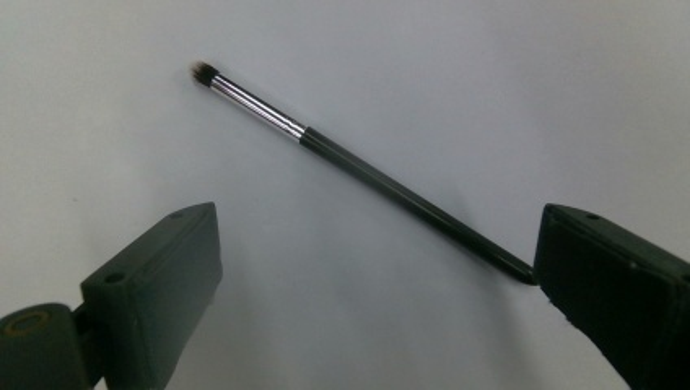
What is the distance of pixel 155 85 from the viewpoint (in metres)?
0.138

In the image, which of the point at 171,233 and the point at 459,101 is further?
the point at 459,101

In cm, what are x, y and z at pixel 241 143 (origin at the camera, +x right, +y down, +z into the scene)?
(-4.0, -2.0, 13.7)

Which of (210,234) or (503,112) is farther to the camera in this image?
(503,112)

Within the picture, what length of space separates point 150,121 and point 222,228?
2.01 inches

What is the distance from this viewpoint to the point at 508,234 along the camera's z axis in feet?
0.434

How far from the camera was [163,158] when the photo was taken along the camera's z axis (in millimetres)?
138

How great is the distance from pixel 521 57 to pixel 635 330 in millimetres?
105

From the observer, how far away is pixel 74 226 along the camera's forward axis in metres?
0.138

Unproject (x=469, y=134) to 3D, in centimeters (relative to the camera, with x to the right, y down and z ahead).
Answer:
(4.7, -2.3, 13.4)

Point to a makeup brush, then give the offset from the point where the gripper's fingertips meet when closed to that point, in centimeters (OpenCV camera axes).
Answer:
(350, 168), offset (-0.7, -1.6, 2.0)

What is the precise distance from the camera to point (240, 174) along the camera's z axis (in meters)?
0.136

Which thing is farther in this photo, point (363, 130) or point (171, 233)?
point (363, 130)

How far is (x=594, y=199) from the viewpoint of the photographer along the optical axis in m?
0.132

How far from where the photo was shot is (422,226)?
13.4cm

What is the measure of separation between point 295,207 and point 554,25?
0.121 m

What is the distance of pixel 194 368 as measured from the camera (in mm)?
135

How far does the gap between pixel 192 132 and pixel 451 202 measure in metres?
0.103
